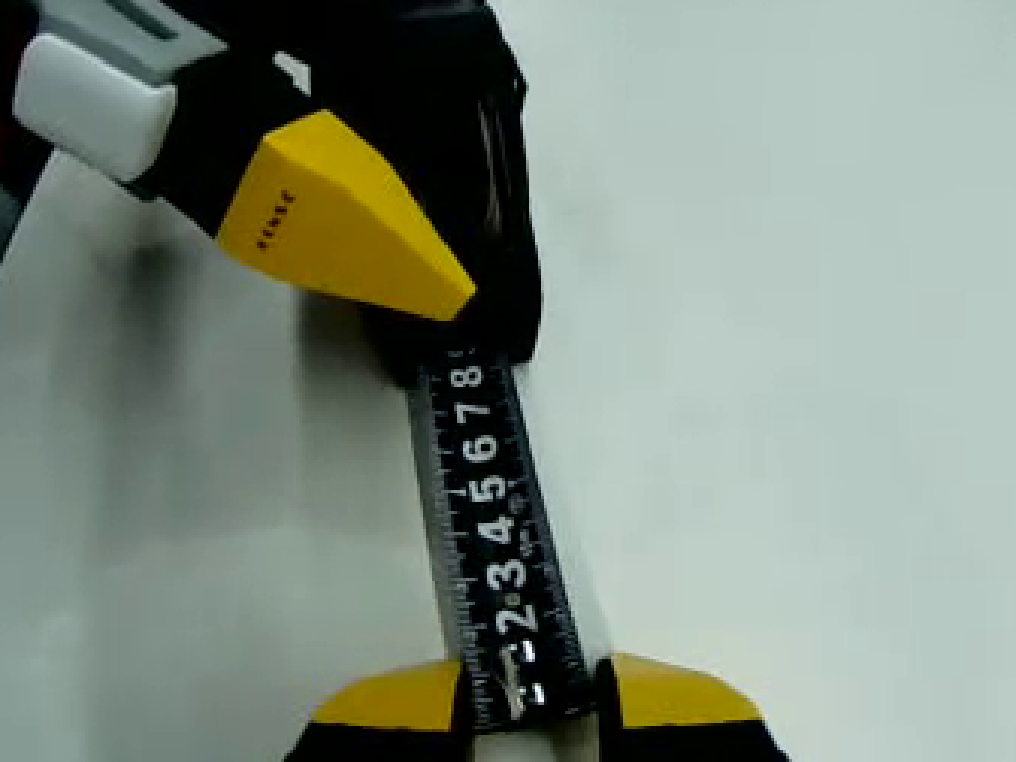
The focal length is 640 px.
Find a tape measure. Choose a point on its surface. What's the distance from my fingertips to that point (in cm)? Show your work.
Where the fingertips would meet: pixel (559, 653), depth ~ 12.5 cm
Tape measure: pixel (500, 579), depth ~ 12.3 cm
Forward = object depth - fingertip depth = 12.3 - 12.5 = -0.2 cm
Right of the fingertips ~ -1.2 cm
Down from the fingertips ~ -1.8 cm
Total distance = sqrt(forward**2 + right**2 + down**2) = sqrt((-0.2)**2 + (-1.2)**2 + (-1.8)**2) = 2.2 cm
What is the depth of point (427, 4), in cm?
12.2
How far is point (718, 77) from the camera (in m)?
0.256
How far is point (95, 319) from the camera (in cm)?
18.7
